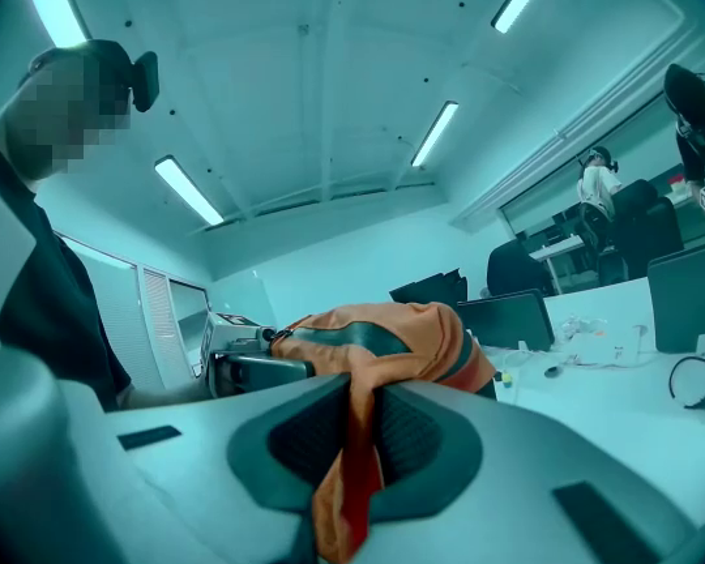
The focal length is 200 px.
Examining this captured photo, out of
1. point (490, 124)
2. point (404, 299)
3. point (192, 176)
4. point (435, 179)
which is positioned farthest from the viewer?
point (435, 179)

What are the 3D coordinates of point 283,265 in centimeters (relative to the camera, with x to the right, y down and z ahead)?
(-117.7, -27.4, 327.4)

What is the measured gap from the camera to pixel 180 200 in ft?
7.17

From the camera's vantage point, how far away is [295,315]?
308.8 cm

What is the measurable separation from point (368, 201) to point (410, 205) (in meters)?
0.92

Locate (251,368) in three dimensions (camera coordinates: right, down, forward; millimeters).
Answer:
(-99, 85, 173)

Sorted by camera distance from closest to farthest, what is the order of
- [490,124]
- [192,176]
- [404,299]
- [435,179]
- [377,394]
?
[377,394] → [404,299] → [192,176] → [490,124] → [435,179]

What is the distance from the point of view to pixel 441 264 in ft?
11.96

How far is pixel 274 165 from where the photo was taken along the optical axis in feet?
8.48

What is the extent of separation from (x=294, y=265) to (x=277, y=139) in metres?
1.97

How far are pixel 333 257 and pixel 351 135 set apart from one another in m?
2.01

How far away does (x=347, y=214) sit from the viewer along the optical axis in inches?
145.23

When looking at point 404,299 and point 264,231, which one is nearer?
point 404,299

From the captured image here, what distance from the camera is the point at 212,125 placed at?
158.5 cm

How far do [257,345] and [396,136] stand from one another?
363.8 cm

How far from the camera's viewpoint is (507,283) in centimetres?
132.5

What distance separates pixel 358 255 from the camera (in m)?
3.48

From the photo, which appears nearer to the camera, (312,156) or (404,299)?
(404,299)

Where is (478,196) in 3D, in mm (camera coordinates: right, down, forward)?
(2258, -1517, 2977)

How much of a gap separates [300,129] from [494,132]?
10.462 feet

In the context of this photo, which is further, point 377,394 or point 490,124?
point 490,124

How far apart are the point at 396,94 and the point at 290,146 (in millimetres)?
1629

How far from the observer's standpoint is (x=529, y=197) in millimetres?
2722
